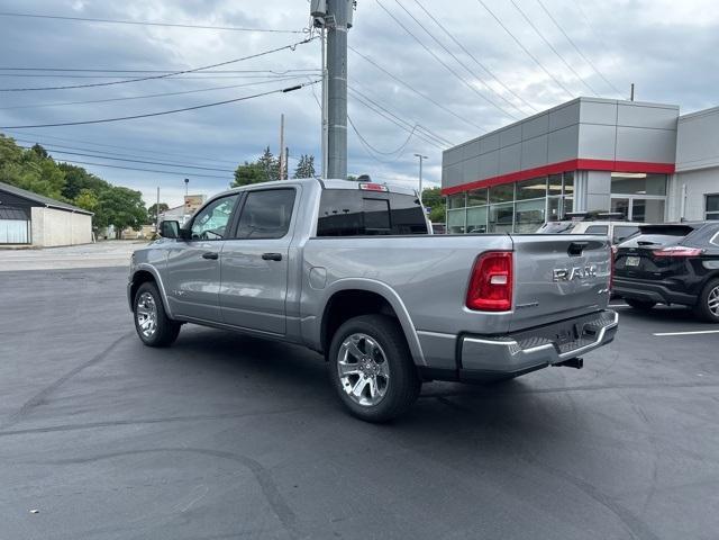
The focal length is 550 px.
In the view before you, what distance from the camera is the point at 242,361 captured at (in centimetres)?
634

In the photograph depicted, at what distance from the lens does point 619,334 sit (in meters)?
7.95

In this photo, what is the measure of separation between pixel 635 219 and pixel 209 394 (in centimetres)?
1975

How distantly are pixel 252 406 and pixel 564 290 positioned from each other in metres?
2.73

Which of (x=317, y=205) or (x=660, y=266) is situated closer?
(x=317, y=205)

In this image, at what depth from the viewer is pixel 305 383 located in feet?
18.0

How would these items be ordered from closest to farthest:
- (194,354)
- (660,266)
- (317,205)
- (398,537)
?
1. (398,537)
2. (317,205)
3. (194,354)
4. (660,266)

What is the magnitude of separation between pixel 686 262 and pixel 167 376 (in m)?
7.69

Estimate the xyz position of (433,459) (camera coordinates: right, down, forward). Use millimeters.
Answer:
(498, 1282, 3748)

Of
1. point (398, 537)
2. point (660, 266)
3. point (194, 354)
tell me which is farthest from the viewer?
point (660, 266)

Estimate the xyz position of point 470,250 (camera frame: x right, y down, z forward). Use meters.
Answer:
(0.73, -0.13, 3.64)

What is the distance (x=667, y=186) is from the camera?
67.0ft

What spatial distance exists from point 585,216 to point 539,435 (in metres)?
10.5

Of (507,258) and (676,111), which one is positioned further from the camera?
(676,111)

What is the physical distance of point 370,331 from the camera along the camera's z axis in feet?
13.9

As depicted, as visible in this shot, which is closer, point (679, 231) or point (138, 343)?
point (138, 343)

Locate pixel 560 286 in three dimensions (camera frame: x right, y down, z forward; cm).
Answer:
(146, 12, 404)

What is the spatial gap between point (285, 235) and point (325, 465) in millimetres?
2199

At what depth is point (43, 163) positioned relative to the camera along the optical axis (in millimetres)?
77062

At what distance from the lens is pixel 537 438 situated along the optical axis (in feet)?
13.6

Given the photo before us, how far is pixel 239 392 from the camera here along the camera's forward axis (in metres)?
5.18

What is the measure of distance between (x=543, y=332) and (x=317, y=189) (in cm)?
237

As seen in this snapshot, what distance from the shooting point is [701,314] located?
8.73m
